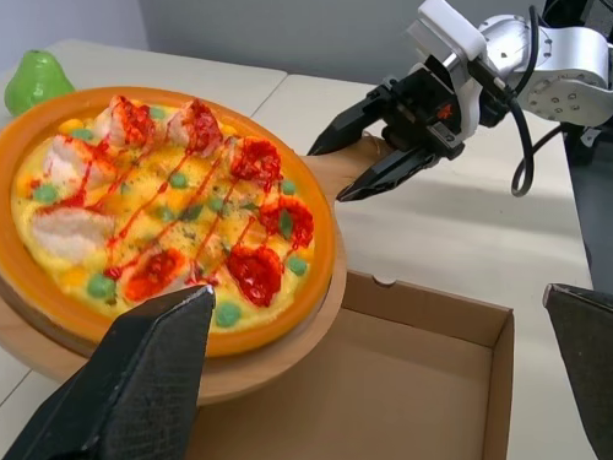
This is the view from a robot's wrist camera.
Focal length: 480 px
Which is more close to camera, the spot at (428, 98) or the spot at (60, 233)? Reply in plain English. Looking at the spot at (428, 98) and the spot at (60, 233), the camera sits closer to the spot at (60, 233).
The spot at (80, 164) and the spot at (368, 123): which one is nearer to the camera? Reply in plain English. Of the spot at (80, 164) and the spot at (368, 123), the camera is closer to the spot at (80, 164).
Looking at this photo, what's the depth of the spot at (216, 147), in mm? Reply in plain English. From the viewpoint of this photo, the spot at (216, 147) is 276 mm away.
Depth reading at the spot at (228, 187), in mm? Reply in plain English. The spot at (228, 187) is at a depth of 269 mm.
